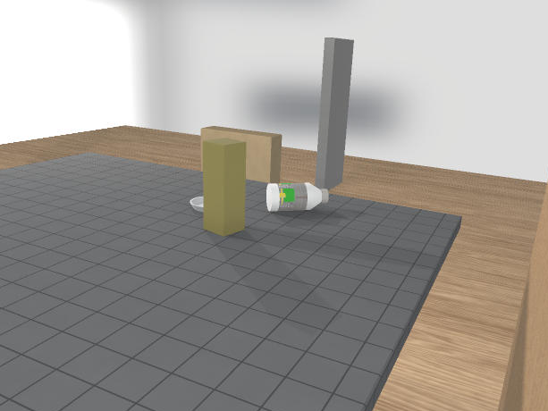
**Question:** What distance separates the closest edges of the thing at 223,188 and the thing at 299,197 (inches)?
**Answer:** 3.9 inches

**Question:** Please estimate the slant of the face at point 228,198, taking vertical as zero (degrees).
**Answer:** 0°

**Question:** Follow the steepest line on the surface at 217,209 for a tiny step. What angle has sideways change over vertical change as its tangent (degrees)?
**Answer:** 0°

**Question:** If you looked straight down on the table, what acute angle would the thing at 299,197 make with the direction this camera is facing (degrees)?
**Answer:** 77°

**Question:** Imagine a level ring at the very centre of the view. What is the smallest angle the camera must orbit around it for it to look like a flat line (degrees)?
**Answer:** 17°

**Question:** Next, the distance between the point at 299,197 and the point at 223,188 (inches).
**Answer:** 8.0 inches

